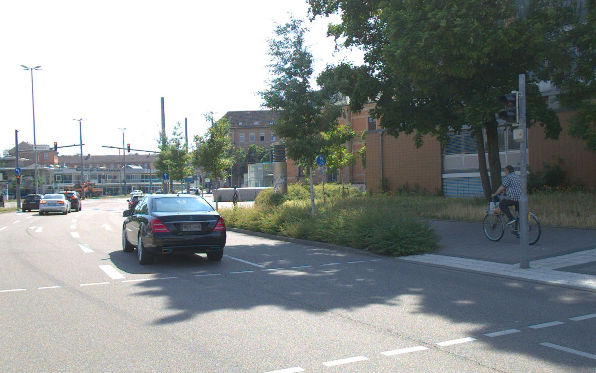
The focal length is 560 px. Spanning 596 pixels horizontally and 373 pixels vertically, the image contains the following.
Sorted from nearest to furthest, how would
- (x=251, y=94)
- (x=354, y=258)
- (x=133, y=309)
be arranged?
(x=133, y=309)
(x=354, y=258)
(x=251, y=94)

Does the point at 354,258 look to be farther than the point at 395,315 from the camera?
Yes

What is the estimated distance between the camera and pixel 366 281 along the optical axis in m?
9.54

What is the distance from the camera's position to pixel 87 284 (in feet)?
32.0

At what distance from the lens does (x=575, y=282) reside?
9066 millimetres

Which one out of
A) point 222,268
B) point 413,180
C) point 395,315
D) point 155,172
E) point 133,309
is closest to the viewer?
point 395,315

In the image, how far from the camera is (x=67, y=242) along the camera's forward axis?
18367mm

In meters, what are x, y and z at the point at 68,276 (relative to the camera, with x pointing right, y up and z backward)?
(-4.38, -1.64, -10.74)

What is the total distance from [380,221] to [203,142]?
16.0 metres

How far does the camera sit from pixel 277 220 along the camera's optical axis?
769 inches

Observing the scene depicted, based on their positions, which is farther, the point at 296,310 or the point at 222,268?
the point at 222,268

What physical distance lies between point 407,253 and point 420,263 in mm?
1416

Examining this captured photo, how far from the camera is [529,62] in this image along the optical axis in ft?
57.4

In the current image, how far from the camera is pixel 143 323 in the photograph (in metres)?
6.71

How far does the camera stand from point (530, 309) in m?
7.20

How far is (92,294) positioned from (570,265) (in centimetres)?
843

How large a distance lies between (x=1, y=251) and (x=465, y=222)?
14.4 meters

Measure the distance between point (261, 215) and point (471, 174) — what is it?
19.0m

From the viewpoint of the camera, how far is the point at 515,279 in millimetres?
9562

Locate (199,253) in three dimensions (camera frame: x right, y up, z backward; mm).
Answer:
(-2073, -1353, -11822)

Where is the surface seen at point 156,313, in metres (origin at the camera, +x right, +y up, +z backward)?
(-1.81, -1.55, -7.21)

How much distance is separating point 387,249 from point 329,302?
18.7 ft

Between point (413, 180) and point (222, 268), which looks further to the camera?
point (413, 180)
